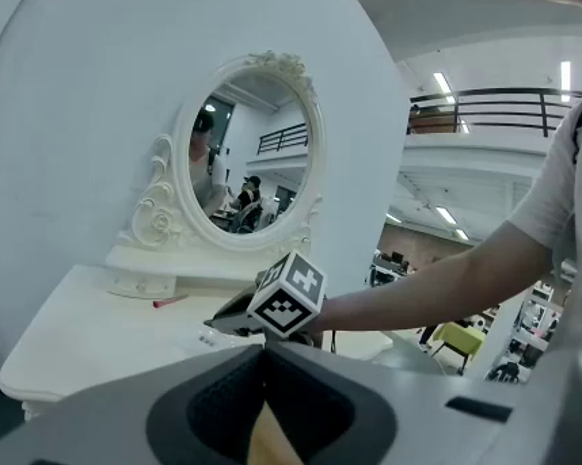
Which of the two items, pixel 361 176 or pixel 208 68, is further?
pixel 361 176

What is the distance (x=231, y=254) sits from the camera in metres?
0.666

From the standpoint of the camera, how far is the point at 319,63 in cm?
71.3

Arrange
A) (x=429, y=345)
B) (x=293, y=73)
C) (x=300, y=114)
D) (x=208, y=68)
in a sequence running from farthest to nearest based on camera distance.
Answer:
(x=429, y=345) → (x=300, y=114) → (x=293, y=73) → (x=208, y=68)

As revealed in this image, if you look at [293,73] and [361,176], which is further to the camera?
[361,176]

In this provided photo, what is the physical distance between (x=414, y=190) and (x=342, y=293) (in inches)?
149.80

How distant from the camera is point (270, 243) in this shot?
0.746 m

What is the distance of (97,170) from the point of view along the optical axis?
0.418 m

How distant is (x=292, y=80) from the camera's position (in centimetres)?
64.8

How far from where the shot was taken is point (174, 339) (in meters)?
0.340

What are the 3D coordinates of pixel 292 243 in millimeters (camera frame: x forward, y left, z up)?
(807, -6, -42)

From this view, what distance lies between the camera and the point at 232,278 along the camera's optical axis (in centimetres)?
56.8

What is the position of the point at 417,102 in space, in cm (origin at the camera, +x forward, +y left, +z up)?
(308.8, -226.8, 227.3)

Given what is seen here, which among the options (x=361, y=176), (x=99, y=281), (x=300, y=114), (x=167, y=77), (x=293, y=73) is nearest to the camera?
(x=99, y=281)

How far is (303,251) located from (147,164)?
0.642m

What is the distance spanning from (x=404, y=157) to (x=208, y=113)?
3349 millimetres

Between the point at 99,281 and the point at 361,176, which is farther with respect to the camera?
the point at 361,176

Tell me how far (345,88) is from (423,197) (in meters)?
4.070

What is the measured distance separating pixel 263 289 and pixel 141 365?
0.256 meters

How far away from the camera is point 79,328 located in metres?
0.237

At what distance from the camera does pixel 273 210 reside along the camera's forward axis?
2.552 feet

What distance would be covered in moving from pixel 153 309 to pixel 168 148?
0.429 m

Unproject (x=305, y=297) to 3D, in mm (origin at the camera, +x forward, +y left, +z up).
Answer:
(231, -18, -75)
